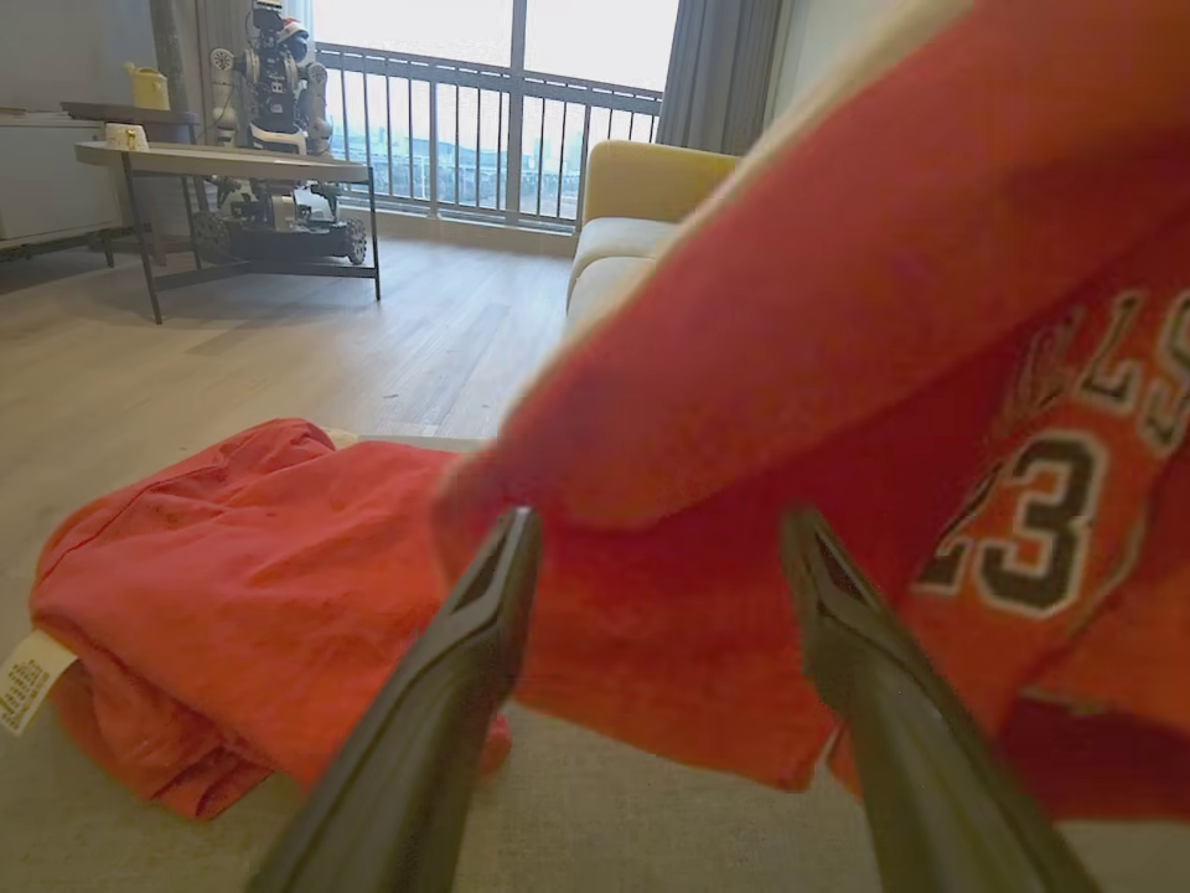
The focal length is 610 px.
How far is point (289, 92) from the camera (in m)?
2.145
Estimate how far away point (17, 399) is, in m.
1.174
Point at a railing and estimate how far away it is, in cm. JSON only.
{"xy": [510, 122], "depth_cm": 308.7}
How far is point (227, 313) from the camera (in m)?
1.774
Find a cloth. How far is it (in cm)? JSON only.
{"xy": [239, 590], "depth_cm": 22.8}
